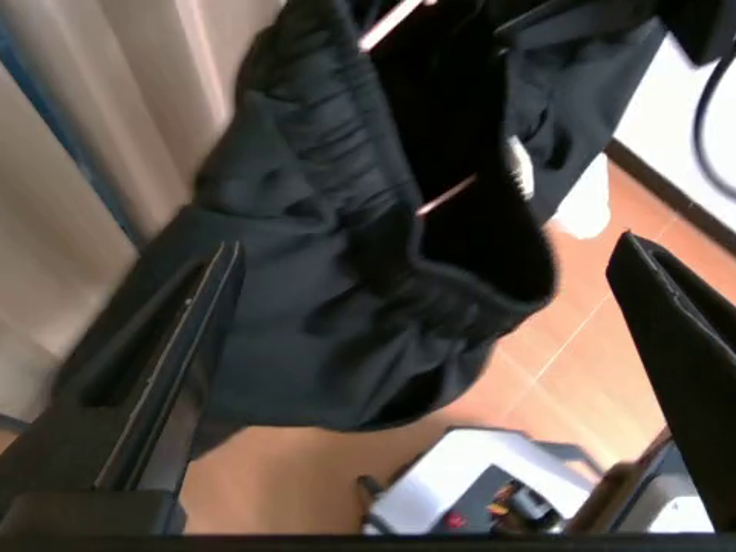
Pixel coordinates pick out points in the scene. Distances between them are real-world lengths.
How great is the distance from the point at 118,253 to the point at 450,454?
77.6cm

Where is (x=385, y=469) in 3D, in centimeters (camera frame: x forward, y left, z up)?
(122.9, -4.5, -47.8)

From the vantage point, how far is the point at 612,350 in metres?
1.364

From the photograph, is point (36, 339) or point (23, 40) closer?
point (23, 40)

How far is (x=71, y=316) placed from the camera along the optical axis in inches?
41.65

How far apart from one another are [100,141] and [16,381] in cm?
63.7

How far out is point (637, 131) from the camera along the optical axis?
1.488 meters

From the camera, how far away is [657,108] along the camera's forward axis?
4.591 ft

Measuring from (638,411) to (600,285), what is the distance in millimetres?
371

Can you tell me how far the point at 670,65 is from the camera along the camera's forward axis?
130.2 cm

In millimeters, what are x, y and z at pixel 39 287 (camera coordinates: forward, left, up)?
(949, 608, -21)

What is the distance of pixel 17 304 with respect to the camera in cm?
93.7

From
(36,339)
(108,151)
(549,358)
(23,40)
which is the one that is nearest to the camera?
(23,40)

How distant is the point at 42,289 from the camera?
95.8 centimetres

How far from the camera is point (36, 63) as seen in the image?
655mm

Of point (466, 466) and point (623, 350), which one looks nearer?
point (466, 466)

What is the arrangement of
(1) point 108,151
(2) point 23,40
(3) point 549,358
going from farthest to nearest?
(3) point 549,358
(1) point 108,151
(2) point 23,40

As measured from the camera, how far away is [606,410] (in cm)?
127.9

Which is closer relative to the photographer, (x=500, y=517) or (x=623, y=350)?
(x=500, y=517)

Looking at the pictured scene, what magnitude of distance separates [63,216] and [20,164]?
0.137 meters

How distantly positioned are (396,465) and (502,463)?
0.364 meters

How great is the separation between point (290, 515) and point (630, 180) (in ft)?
4.749

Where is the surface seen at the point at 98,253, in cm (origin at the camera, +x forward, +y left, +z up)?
(99.7, 52.3, 4.3)
